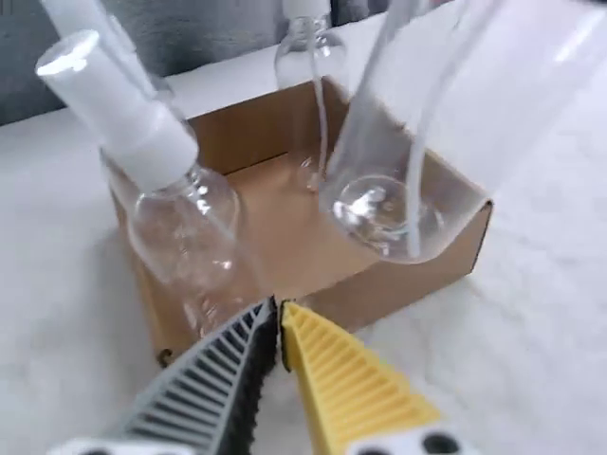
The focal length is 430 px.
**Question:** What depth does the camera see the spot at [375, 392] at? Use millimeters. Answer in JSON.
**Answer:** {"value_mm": 93}

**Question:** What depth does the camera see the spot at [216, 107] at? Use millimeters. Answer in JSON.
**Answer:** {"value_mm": 409}

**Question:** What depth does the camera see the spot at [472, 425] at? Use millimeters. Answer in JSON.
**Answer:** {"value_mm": 192}

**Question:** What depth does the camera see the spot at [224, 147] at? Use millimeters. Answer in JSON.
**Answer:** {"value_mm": 326}

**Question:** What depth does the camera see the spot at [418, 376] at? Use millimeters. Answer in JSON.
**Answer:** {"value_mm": 207}

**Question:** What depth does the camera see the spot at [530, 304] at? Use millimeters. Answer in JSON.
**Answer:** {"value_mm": 230}

